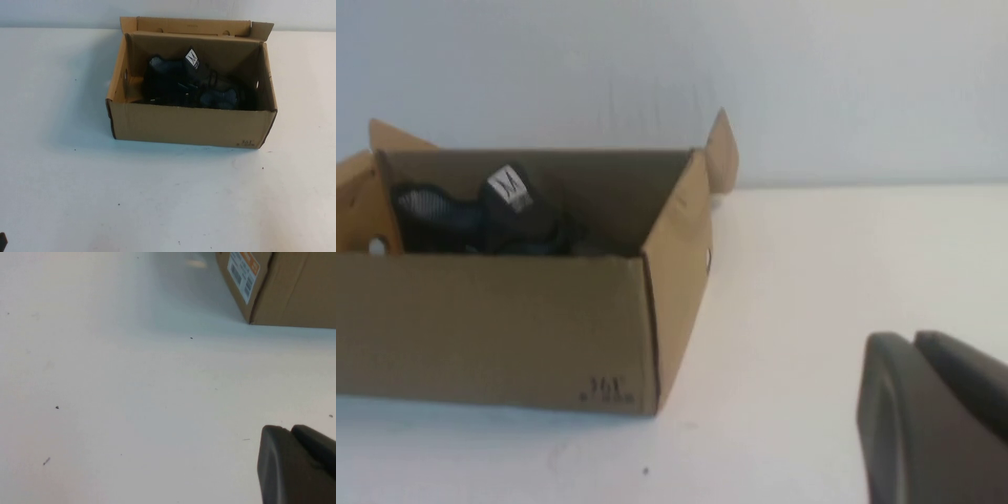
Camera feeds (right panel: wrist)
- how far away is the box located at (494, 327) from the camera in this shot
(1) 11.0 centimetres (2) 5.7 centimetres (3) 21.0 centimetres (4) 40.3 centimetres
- 4
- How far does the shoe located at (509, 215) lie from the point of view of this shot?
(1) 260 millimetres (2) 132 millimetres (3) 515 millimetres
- 3
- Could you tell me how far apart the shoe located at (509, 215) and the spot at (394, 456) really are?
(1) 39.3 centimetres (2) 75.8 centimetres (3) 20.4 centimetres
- 3
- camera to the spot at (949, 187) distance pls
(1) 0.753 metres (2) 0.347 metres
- 1
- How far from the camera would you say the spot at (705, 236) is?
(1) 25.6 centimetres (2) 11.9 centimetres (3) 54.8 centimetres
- 3
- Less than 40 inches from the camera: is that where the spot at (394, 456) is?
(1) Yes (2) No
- 1
